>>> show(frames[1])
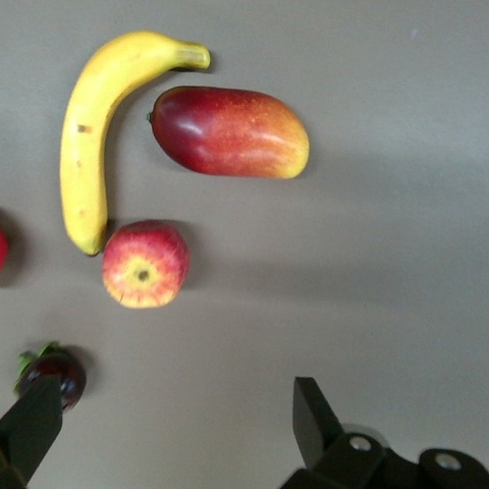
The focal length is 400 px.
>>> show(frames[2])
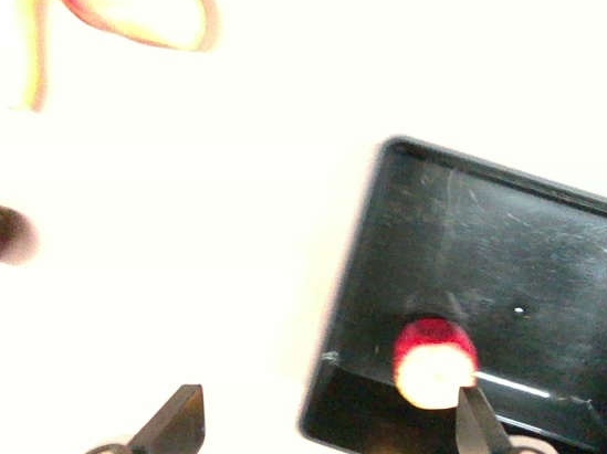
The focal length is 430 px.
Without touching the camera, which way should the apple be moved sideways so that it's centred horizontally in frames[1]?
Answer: right
